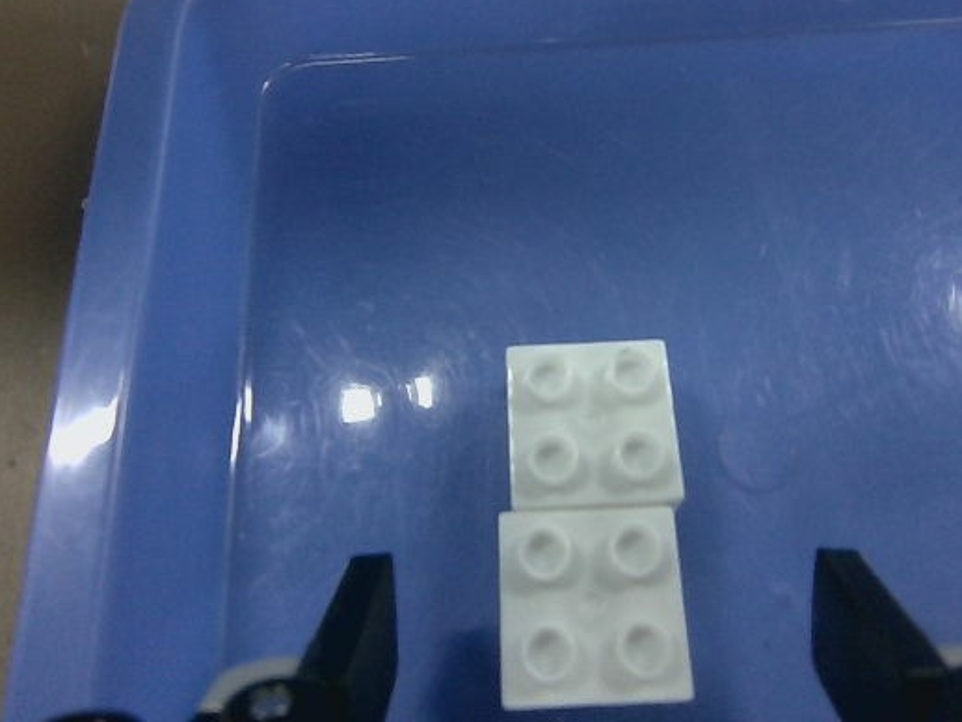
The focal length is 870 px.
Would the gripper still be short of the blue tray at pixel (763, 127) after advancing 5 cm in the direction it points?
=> yep
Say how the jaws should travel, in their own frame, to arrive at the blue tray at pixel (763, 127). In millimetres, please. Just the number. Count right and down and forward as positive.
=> [+46, -88, +73]
